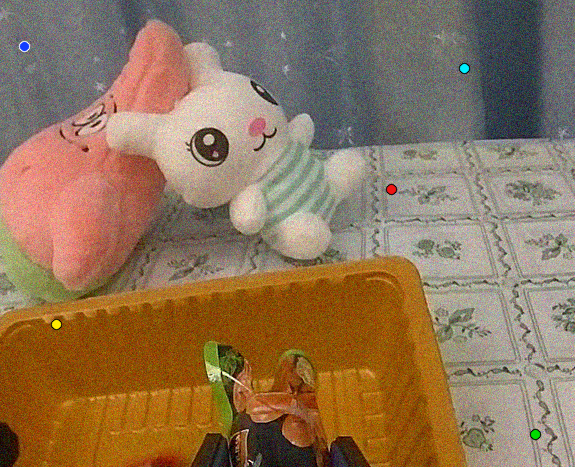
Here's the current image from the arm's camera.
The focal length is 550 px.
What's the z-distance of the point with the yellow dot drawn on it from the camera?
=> 33.0 cm.
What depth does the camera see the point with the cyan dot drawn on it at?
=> 54.0 cm.
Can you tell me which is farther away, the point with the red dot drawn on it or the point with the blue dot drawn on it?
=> The point with the blue dot drawn on it.
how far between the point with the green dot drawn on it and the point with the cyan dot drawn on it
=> 38.9 cm.
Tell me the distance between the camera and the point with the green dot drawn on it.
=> 27.8 cm.
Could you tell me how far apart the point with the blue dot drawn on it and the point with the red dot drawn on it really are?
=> 63.4 cm.
